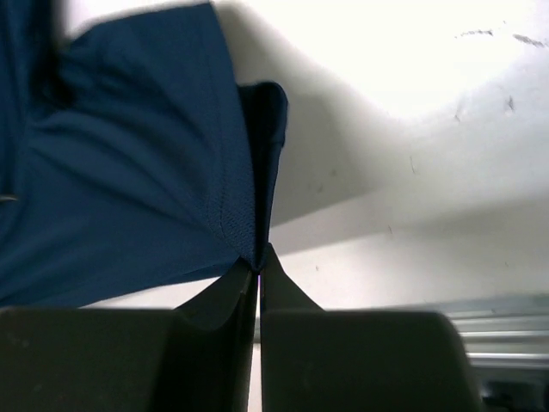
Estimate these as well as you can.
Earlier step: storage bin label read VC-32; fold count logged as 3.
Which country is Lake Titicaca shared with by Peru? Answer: Peru shares Lake Titicaca with Bolivia.
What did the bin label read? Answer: VC-32
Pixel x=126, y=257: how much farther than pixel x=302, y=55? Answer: 89 millimeters
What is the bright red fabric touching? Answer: The fabric is dark blue, not red; it's touching the gripper's tips
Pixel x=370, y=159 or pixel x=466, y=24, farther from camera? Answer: Pixel x=370, y=159
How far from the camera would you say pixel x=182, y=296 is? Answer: 368 millimeters
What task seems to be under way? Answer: Gripping and handling fabric, perhaps folding it
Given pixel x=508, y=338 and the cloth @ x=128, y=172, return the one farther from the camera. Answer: The cloth @ x=128, y=172
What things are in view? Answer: A dark blue piece of fabric, a black two-fingered gripper, a pale marked surface and some metallic rails at the lower right.
